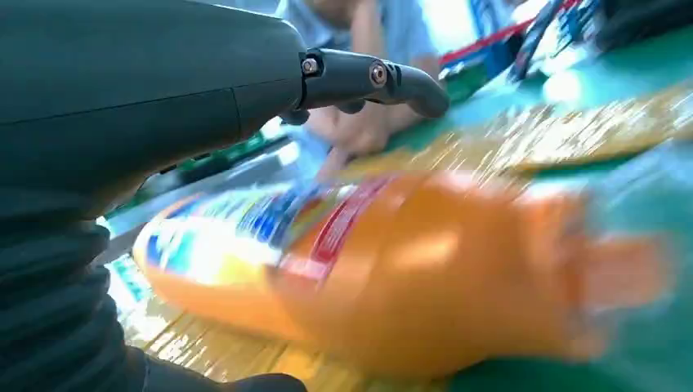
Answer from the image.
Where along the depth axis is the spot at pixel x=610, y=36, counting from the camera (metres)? 0.569 m.
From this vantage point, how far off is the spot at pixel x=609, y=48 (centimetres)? 58.2 cm.
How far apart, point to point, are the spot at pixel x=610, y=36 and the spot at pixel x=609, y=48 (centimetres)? 2.1 cm.
